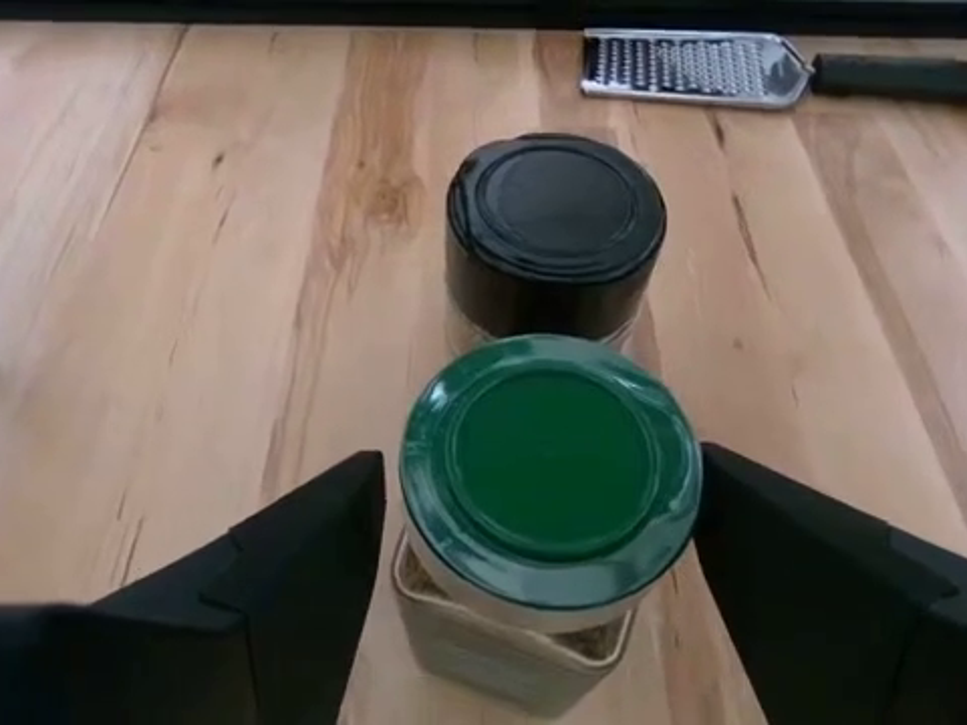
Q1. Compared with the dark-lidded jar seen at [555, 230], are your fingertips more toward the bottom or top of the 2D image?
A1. The fingertips are nearer the bottom of the 2D image than the dark-lidded jar seen at [555, 230].

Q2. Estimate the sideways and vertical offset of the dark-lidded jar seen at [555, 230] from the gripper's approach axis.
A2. Aligning the claw with the dark-lidded jar seen at [555, 230] in the gripper's own frame takes 5 mm right and 38 mm up.

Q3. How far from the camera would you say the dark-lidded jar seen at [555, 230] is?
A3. Its depth is about 125 mm.

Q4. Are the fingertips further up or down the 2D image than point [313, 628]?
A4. The fingertips are further up in the 2D image.

